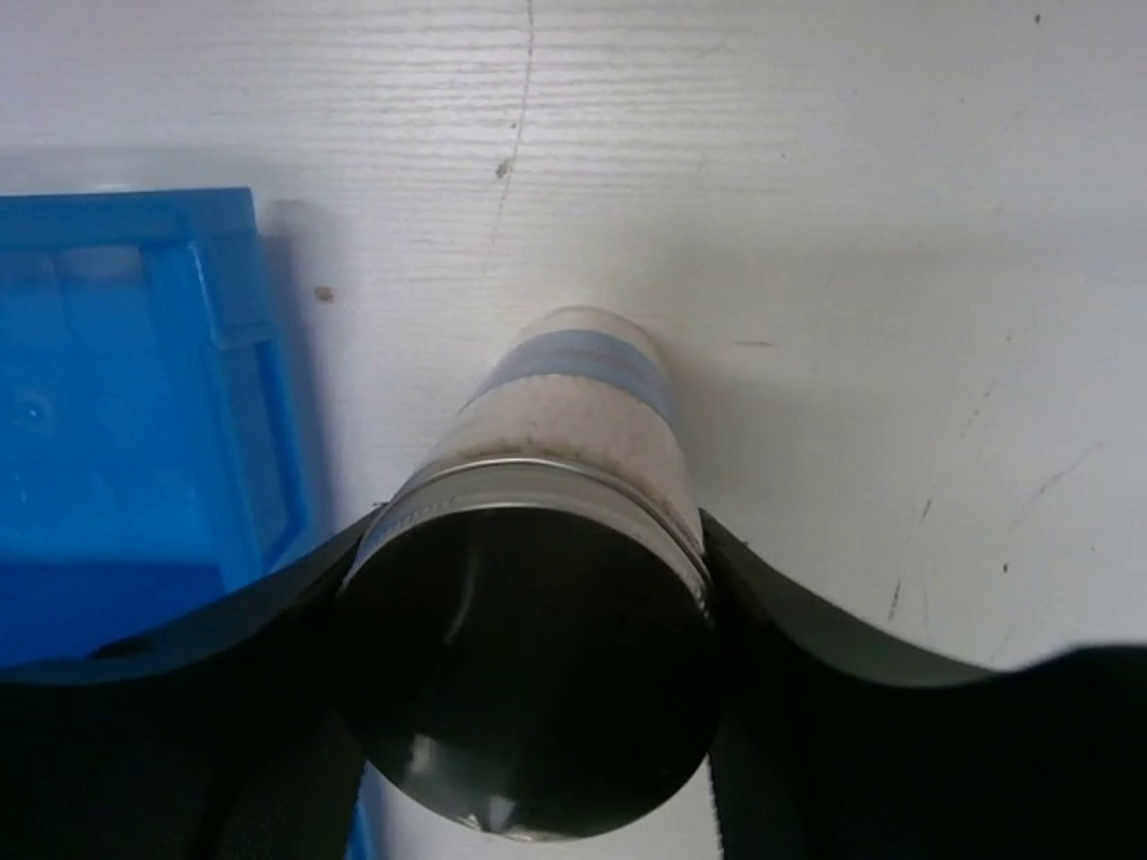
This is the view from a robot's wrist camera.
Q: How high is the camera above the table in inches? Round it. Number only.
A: 9
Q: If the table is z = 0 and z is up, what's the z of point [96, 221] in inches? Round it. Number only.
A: 3
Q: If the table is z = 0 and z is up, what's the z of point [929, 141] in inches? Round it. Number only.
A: 0
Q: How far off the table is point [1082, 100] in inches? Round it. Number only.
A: 0
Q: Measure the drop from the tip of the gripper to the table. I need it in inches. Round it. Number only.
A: 4
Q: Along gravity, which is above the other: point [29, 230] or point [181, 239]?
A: point [29, 230]
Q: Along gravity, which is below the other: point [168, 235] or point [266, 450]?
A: point [266, 450]
